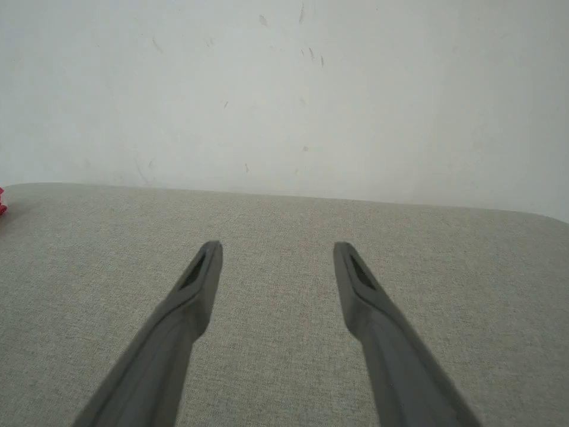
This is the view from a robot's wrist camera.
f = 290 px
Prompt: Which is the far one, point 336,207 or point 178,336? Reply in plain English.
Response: The more distant is point 336,207.

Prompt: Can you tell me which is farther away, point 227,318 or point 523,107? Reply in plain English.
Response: Point 523,107 is deeper.

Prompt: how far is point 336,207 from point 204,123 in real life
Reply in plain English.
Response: It comes to 32.5 cm.

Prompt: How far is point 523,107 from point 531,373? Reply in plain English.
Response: Looks like 42.5 cm.

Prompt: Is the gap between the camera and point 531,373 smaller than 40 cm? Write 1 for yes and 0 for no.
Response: 1

